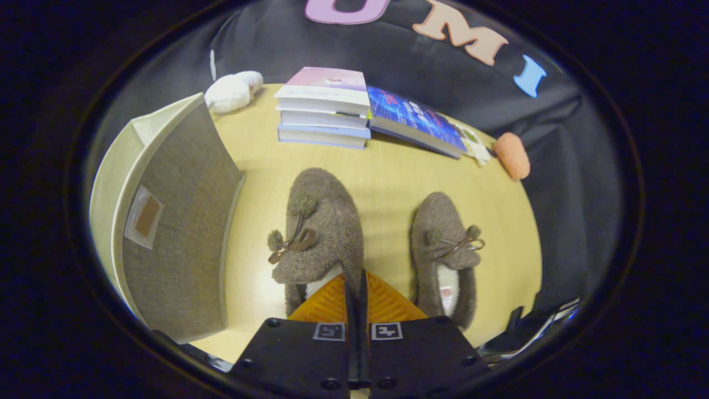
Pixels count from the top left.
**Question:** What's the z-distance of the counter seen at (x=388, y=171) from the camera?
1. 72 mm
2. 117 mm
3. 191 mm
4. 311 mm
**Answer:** 4.

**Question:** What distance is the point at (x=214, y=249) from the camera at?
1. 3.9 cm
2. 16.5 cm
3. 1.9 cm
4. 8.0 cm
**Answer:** 2.

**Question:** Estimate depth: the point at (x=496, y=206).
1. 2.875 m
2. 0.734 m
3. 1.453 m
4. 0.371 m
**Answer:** 4.

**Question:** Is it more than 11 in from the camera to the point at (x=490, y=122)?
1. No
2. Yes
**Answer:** 2.

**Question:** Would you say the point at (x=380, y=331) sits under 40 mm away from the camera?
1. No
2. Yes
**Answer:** 1.

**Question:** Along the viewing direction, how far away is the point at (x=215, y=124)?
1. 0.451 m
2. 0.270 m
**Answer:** 2.

